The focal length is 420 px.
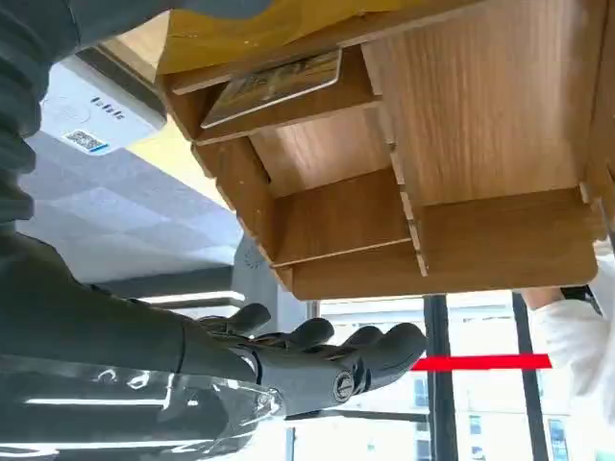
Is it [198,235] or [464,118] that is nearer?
[464,118]

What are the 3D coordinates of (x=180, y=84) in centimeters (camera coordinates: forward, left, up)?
(19.8, 6.0, 6.9)

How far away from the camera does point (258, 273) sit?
145.6cm

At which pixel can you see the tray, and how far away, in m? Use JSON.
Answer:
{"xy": [482, 143], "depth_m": 0.241}

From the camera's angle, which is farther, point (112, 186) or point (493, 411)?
point (493, 411)

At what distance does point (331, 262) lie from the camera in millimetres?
298

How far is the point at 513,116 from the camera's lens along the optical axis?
225 millimetres

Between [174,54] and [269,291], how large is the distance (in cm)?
123.9

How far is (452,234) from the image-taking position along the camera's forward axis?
0.269 meters

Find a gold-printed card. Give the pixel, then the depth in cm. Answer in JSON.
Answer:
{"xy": [276, 81], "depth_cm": 16.8}

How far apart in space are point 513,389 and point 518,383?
0.060 m

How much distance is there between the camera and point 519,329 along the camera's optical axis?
132.95 inches

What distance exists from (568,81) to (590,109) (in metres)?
0.022

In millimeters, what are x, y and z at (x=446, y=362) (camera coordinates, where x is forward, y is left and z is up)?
(1426, -482, -458)

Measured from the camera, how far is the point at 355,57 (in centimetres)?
19.3

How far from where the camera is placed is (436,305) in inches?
143.48

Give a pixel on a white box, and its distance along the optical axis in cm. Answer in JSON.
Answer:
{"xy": [94, 111], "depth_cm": 28.0}

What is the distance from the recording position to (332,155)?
0.267 meters

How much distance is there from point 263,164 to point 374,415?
3676 mm

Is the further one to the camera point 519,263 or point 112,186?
point 112,186
